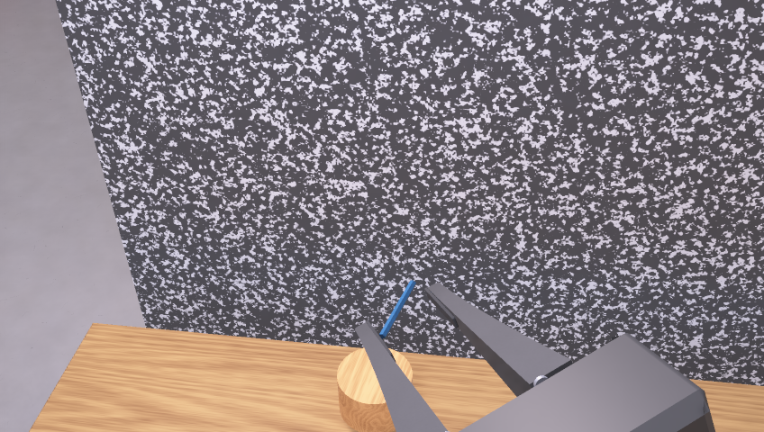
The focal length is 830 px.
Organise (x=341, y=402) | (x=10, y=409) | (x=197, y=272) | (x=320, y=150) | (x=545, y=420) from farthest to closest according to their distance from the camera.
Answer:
(x=10, y=409)
(x=197, y=272)
(x=320, y=150)
(x=341, y=402)
(x=545, y=420)

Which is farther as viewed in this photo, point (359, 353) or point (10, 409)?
point (10, 409)

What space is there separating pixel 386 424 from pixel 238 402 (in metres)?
0.118

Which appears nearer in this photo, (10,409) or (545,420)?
(545,420)

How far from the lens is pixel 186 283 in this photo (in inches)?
31.22

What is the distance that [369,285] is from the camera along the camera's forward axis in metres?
0.760

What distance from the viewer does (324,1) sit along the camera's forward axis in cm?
59.4

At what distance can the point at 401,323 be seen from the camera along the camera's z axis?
784 mm

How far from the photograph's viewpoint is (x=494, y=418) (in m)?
0.243

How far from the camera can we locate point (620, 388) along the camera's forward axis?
0.234 meters

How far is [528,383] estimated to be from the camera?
262mm

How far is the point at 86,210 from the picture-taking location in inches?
72.80

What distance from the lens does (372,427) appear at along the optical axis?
0.598 meters

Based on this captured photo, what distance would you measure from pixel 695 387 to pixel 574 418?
0.034 metres

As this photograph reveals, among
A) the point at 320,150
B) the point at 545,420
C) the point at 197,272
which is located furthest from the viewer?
the point at 197,272

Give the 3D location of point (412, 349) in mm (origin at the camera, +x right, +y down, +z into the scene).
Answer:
(29, 130, 804)

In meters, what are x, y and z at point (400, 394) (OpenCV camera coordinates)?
(0.006, 0.062, 0.286)

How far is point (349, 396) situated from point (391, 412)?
1.038ft

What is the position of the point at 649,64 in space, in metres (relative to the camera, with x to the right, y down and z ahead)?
(0.190, -0.108, 0.588)

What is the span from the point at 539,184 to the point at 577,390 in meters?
0.437

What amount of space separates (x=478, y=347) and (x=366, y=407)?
294mm

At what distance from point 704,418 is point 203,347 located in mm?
512
